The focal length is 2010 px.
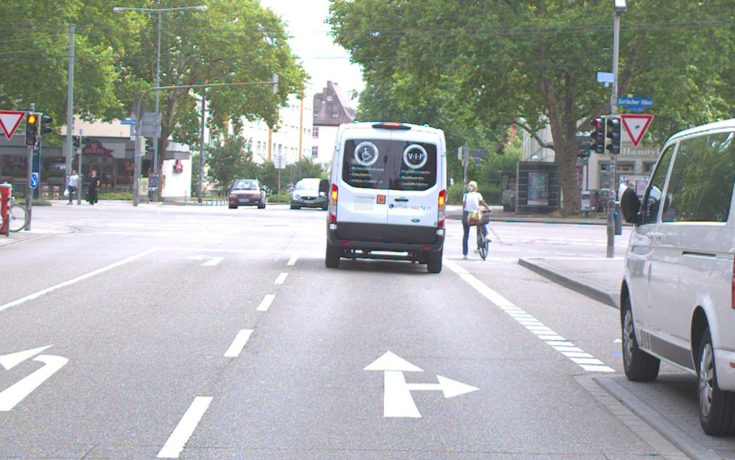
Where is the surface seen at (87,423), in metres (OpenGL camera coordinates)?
(-1.73, -1.20, -12.45)

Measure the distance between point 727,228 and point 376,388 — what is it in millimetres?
3536

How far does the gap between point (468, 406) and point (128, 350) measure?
468cm

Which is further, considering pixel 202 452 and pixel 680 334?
pixel 680 334

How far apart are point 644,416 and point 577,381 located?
218 cm

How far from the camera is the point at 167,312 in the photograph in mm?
22619

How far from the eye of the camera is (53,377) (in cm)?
1518

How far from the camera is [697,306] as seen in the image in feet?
42.7

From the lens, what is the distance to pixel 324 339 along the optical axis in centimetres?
1918

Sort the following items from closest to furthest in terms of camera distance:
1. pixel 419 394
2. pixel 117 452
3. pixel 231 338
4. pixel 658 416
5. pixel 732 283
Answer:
pixel 117 452 < pixel 732 283 < pixel 658 416 < pixel 419 394 < pixel 231 338

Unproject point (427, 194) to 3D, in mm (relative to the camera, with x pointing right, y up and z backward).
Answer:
(1010, 585, -33709)

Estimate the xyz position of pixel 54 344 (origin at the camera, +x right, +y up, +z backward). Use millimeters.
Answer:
(-2844, -1034, -18226)

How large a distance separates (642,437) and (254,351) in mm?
6001

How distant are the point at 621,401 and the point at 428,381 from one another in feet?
5.57

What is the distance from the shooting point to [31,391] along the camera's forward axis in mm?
14244

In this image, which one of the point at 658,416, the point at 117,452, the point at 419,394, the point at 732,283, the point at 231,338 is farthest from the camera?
the point at 231,338

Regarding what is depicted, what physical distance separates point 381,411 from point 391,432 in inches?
44.3

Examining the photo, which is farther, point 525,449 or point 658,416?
point 658,416

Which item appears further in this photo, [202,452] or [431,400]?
[431,400]

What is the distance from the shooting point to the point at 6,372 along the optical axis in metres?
15.5

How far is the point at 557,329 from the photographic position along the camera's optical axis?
70.9ft

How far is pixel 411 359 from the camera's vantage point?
681 inches

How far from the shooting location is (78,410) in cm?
1320
